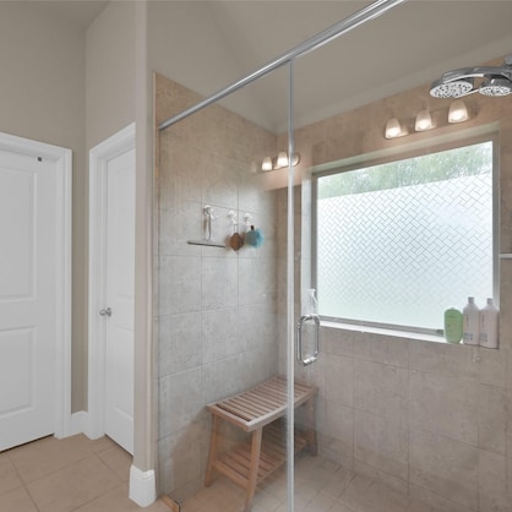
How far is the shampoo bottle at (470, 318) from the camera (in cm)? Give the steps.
Edges: (471, 296), (471, 345)
Real size ≈ 19.1 cm
Size in the image = 345 - 296 = 49 px
Focal length ≈ 330 px
Depth = focal length × real size / size in the image = 330 × 19.1 / 49 = 128.6 cm
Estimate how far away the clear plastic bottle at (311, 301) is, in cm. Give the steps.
Edges: (310, 288), (310, 314)
Real size ≈ 12.2 cm
Size in the image = 314 - 288 = 26 px
Depth = focal length × real size / size in the image = 330 × 12.2 / 26 = 154.8 cm
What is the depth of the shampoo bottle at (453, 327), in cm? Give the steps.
Edges: (453, 307), (453, 343)
Real size ≈ 14.6 cm
Size in the image = 343 - 307 = 36 px
Depth = focal length × real size / size in the image = 330 × 14.6 / 36 = 133.8 cm
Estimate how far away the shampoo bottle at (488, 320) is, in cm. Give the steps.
Edges: (489, 298), (489, 348)
Real size ≈ 19.4 cm
Size in the image = 348 - 298 = 50 px
Depth = focal length × real size / size in the image = 330 × 19.4 / 50 = 128.0 cm
